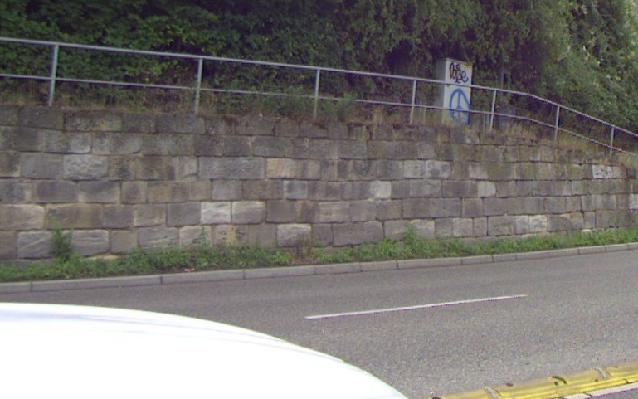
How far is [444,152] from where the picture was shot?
13806mm

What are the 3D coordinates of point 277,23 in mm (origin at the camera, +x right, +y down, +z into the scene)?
(-703, -2904, 13927)

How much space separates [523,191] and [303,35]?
498 centimetres

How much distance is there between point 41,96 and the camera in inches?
466

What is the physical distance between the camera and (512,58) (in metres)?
17.6

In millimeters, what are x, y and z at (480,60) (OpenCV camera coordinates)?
(3460, -2864, 17136)

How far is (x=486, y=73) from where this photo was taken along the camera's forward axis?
57.0ft

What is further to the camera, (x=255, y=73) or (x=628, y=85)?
(x=628, y=85)

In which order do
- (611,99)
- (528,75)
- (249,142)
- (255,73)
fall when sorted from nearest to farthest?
(249,142) < (255,73) < (528,75) < (611,99)

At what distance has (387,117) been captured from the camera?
1323cm

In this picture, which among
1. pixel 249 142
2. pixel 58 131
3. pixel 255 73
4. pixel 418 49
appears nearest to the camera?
pixel 58 131

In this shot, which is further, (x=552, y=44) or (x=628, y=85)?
(x=628, y=85)

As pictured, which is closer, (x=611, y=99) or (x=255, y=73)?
(x=255, y=73)

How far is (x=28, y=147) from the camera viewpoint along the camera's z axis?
10.2m

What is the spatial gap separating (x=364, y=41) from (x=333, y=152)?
2.99 m

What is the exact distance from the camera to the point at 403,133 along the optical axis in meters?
13.3

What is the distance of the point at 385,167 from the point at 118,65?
445cm

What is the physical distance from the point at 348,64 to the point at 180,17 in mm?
3315

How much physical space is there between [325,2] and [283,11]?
0.97 m

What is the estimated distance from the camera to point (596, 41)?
20.2m

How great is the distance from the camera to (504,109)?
15306 millimetres

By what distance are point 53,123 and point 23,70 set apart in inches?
70.5

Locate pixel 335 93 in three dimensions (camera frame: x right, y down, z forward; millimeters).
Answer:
(270, -1594, 12683)
